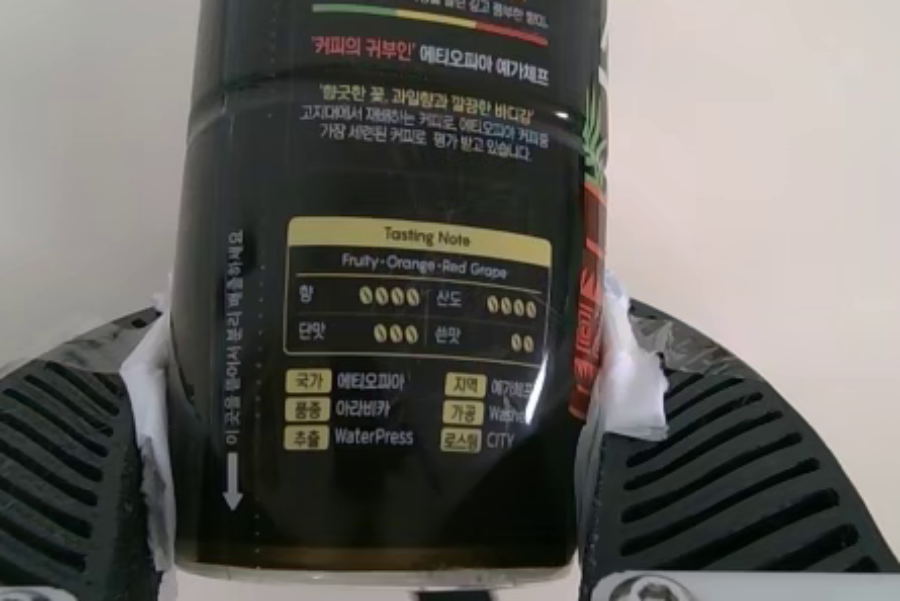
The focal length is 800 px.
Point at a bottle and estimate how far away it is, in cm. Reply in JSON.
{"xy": [389, 282], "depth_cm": 9.1}
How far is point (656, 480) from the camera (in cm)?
8.6
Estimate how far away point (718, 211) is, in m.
0.253
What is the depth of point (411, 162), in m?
0.093
